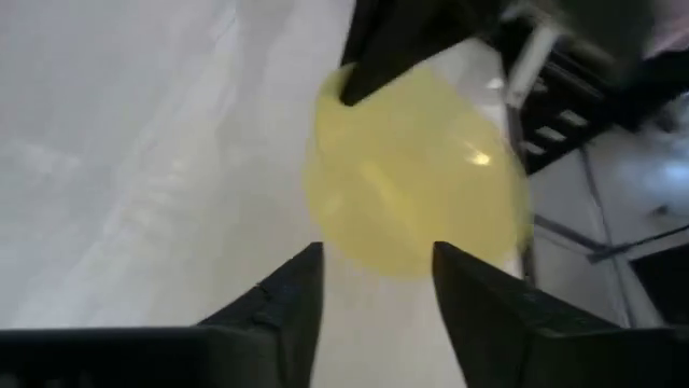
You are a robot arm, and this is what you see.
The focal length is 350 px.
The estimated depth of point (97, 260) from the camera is 7.8 inches.
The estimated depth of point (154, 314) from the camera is 7.7 inches.
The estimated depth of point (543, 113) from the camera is 24.4 inches.
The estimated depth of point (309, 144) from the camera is 12.1 inches.
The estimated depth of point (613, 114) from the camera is 23.1 inches.
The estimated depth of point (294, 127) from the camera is 12.1 inches.
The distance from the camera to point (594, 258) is 55.0 inches.
